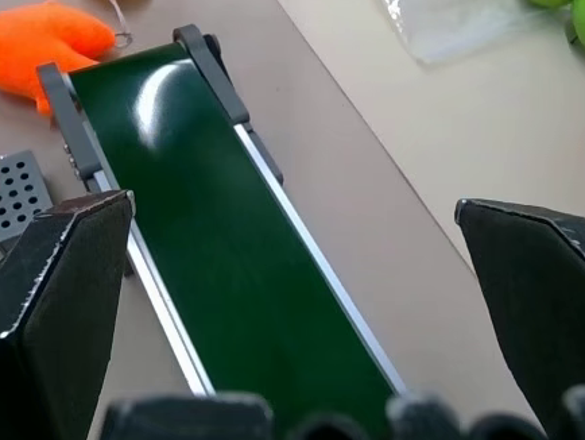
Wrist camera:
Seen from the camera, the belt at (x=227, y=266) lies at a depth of 270 millimeters.
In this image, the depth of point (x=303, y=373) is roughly 249 millimeters.
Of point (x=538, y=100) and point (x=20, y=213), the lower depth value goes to point (x=20, y=213).
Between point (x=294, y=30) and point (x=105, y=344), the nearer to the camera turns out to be point (x=105, y=344).
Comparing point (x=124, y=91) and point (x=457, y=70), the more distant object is point (x=457, y=70).
